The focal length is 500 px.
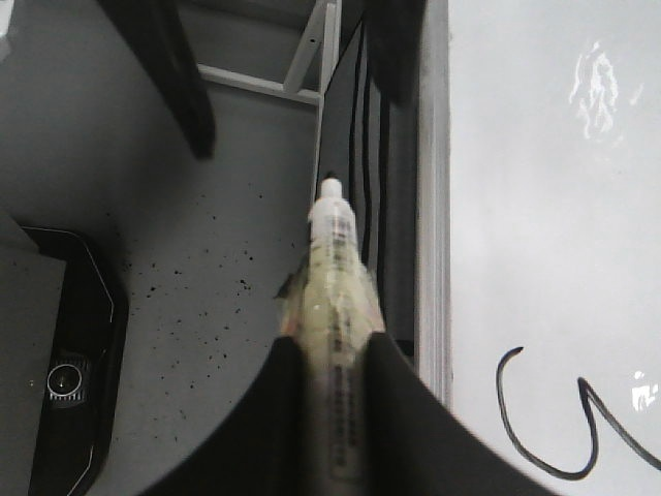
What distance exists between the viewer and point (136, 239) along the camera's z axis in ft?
3.429

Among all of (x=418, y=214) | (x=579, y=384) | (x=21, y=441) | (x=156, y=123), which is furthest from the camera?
(x=156, y=123)

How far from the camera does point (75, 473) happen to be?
78.5 centimetres

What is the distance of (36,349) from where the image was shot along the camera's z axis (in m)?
0.719

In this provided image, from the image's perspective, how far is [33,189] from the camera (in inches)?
40.05

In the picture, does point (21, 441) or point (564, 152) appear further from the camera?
point (21, 441)

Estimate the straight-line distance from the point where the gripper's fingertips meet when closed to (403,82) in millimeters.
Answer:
73

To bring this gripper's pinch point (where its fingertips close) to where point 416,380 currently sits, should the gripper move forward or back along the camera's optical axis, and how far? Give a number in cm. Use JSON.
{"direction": "back", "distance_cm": 2.5}

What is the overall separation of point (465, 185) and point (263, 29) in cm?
109.6

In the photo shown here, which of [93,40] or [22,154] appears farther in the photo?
[93,40]

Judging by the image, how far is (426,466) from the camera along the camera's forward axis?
6.7 cm

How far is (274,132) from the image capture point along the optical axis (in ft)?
3.932

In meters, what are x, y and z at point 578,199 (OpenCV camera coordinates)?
(0.123, -0.019, 0.257)

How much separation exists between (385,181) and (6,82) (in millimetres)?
987

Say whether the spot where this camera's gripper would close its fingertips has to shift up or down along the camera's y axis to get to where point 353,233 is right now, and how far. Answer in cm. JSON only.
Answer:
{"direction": "up", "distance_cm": 3.3}

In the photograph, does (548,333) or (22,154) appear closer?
(548,333)

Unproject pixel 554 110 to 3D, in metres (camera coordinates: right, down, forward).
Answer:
(0.119, -0.069, 0.276)

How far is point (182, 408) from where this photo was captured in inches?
38.10

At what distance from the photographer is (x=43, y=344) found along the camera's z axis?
0.739 meters

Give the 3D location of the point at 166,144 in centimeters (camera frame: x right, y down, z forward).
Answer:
(-37.3, -20.7, 112.7)

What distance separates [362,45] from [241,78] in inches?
25.32

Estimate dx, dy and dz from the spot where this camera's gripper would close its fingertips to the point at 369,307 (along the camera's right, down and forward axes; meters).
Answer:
(0.008, -0.015, 0.005)

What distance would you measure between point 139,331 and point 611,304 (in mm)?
919

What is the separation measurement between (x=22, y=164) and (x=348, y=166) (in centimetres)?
79.6

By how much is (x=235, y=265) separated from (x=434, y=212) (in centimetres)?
83.4

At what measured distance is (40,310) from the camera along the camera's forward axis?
0.726 m

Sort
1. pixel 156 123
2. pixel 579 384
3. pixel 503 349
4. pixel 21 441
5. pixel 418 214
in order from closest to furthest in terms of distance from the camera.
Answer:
pixel 579 384
pixel 503 349
pixel 418 214
pixel 21 441
pixel 156 123
